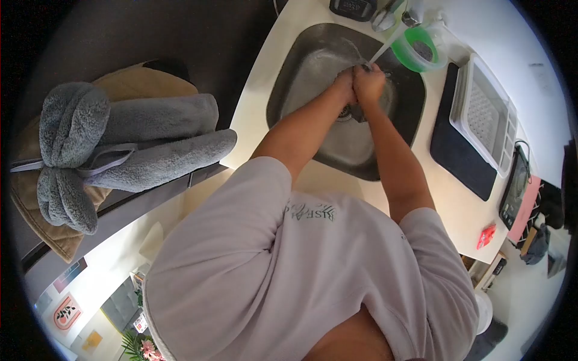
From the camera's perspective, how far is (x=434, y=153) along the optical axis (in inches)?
14.96

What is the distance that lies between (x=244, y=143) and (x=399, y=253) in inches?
15.35

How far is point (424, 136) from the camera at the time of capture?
39.1 cm

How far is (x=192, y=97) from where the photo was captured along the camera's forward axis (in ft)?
0.653

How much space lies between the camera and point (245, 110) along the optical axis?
40.5cm

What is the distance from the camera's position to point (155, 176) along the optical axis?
0.521 ft

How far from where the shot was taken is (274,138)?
291mm

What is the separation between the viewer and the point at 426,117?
37.7cm

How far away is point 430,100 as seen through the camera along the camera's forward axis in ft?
1.172

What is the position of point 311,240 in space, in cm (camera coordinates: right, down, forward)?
(1.8, 5.3, 17.9)

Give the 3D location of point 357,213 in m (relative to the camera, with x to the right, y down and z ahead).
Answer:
(0.094, 0.037, 0.260)

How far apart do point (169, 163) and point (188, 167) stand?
0.157 feet

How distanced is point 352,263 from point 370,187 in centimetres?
30.8

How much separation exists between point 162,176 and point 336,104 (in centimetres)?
32.7

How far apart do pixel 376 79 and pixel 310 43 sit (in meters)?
0.278

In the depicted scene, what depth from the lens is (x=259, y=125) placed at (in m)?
0.413

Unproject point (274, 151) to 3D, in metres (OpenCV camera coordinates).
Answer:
(-0.030, -0.057, 0.289)
